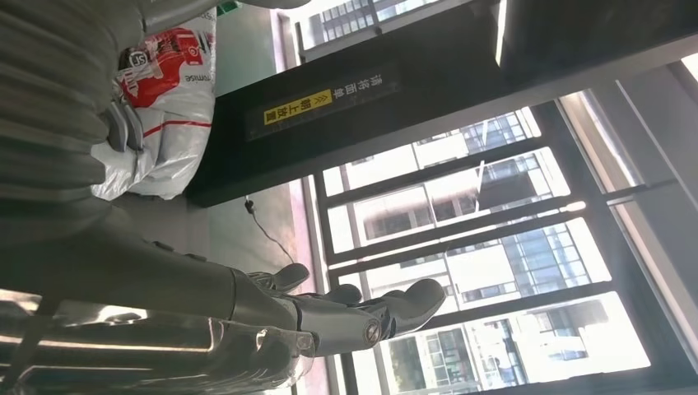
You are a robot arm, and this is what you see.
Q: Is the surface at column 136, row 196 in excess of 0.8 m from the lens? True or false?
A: false
